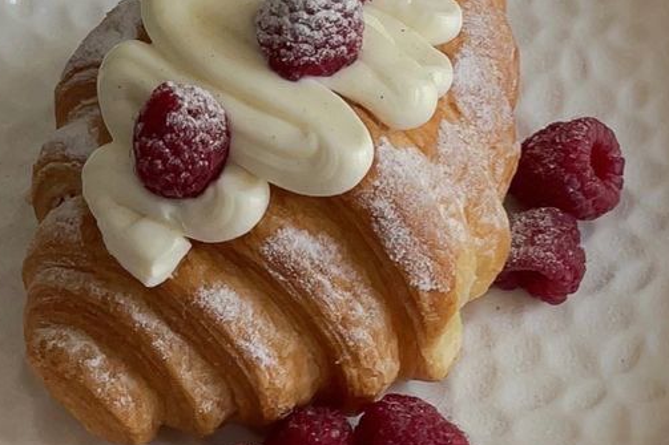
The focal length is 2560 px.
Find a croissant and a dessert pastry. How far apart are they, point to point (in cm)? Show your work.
Croissant: pixel (285, 270), depth ≈ 58.8 cm
Dessert pastry: pixel (273, 179), depth ≈ 58.6 cm
Offset in the image plane ≈ 2.1 cm
Depth offset = 58.8 − 58.6 = 0.2 cm
Straight-line distance = √(offset in the image plane² + depth offset²) = √(2.1² + 0.2²) = 2.1 cm
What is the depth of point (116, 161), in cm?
59.4
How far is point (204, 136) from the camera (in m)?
0.58
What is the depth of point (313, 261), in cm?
59.0
